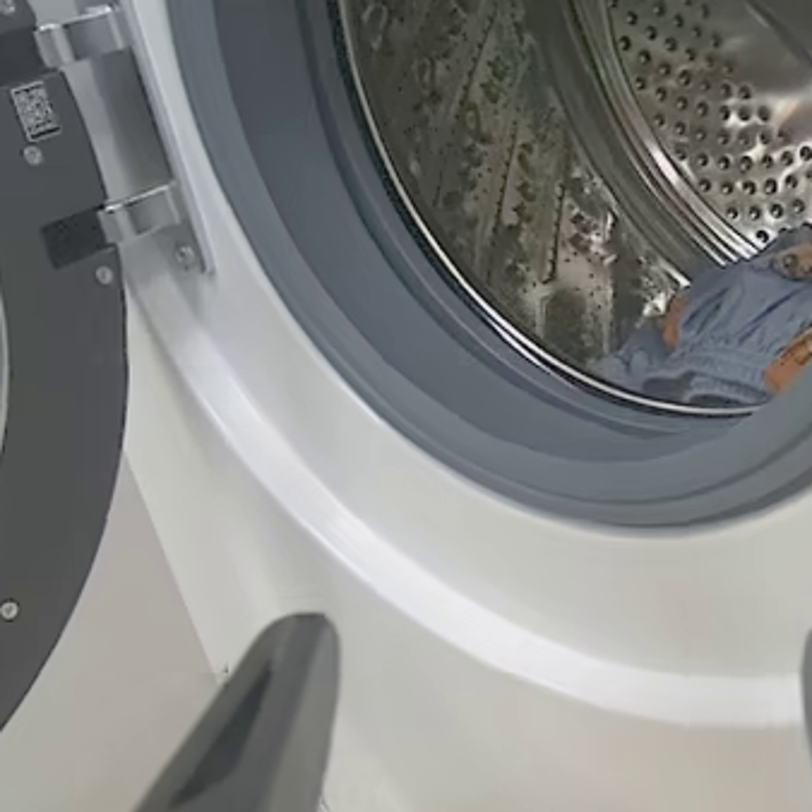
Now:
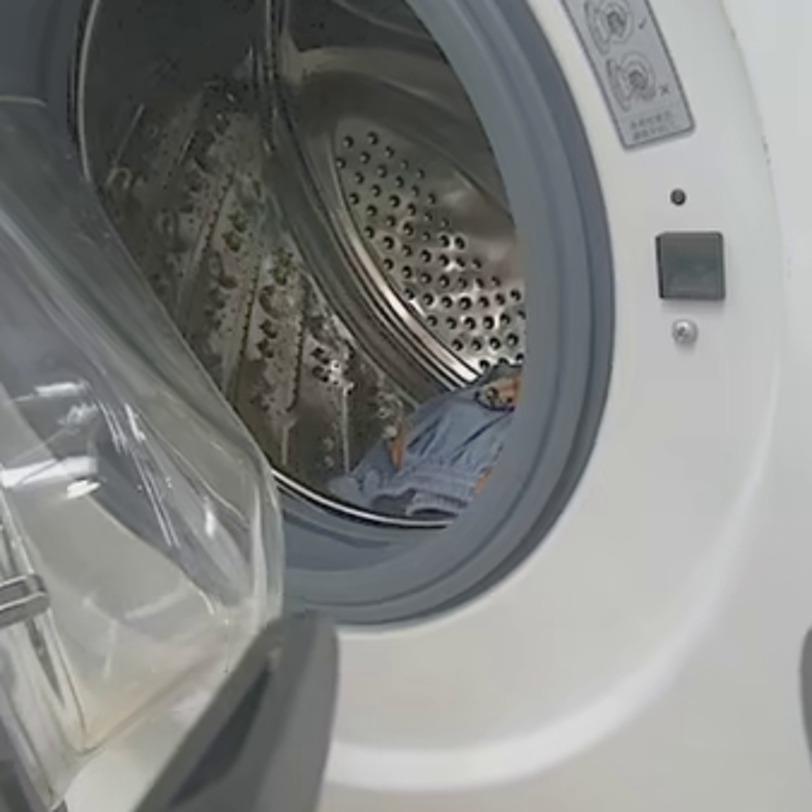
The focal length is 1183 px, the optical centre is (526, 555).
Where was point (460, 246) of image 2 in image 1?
[744, 96]
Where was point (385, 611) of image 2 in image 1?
[667, 513]
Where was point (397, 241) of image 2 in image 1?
[671, 93]
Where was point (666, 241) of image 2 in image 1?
out of view
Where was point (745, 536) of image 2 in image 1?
out of view
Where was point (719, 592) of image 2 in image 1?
out of view
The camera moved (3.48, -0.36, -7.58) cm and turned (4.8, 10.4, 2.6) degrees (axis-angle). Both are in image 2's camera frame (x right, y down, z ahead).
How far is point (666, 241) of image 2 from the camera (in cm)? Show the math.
Same point in image 1: out of view, so can't triangulate
Depth by eye ≈ 37.7 cm
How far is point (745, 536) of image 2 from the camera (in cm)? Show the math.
Same point in image 1: out of view, so can't triangulate
Depth by eye ≈ 39.8 cm
